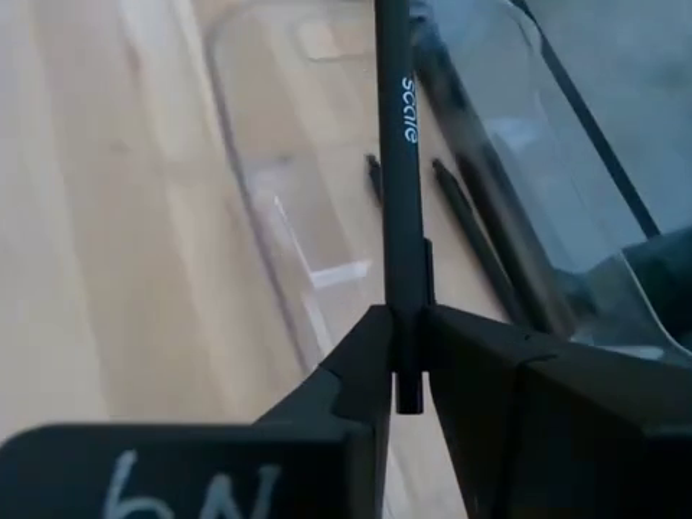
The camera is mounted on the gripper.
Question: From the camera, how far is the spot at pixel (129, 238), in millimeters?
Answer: Roughly 257 millimeters.

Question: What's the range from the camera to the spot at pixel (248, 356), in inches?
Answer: Around 9.9 inches.

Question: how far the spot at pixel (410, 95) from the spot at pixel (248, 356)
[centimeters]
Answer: 17.6 centimeters

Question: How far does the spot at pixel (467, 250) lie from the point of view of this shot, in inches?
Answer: 12.3 inches.

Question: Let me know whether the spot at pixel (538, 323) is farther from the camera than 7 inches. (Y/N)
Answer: Y

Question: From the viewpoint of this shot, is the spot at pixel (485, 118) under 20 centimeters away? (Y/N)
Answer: N

